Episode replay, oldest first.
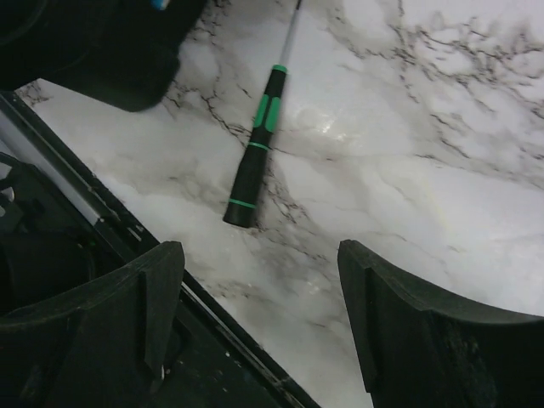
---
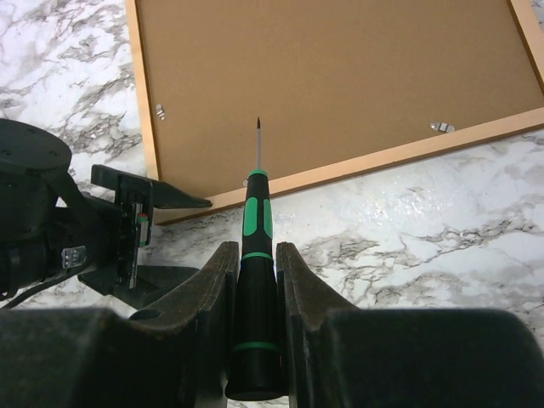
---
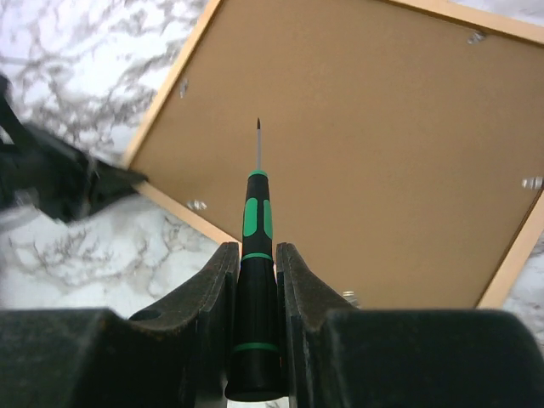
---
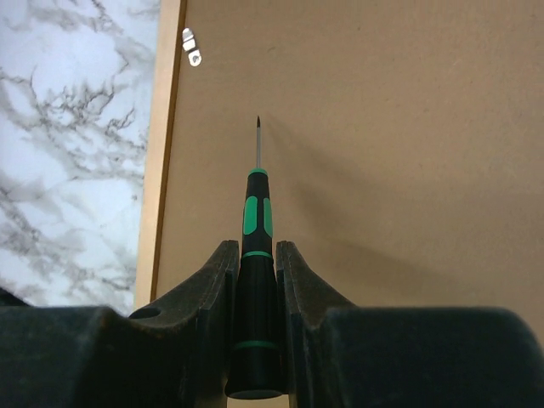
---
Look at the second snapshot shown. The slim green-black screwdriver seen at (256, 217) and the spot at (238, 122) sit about 10.6in from each other.
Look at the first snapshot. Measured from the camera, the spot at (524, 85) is 6.6in away.
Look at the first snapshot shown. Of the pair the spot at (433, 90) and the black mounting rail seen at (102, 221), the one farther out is the black mounting rail seen at (102, 221).
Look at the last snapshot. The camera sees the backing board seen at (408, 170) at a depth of 7.4in.
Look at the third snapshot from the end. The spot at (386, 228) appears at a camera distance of 13.4in.
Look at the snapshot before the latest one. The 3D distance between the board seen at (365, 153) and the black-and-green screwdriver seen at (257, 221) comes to 9.6in.
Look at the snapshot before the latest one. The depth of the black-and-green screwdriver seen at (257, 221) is 5.4in.
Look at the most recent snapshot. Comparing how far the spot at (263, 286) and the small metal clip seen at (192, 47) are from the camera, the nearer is the spot at (263, 286).
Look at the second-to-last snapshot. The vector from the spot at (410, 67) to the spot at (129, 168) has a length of 13.9in.
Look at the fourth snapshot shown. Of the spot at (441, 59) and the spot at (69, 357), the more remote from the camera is the spot at (441, 59).
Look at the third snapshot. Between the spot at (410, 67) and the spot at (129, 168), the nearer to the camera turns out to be the spot at (410, 67).
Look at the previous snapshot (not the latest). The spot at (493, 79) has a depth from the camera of 12.8in.
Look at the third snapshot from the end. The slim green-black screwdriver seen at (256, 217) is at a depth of 5.5in.
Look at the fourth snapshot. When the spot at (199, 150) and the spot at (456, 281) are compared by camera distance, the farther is the spot at (199, 150).
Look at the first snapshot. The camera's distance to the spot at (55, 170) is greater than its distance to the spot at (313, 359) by 2.6in.
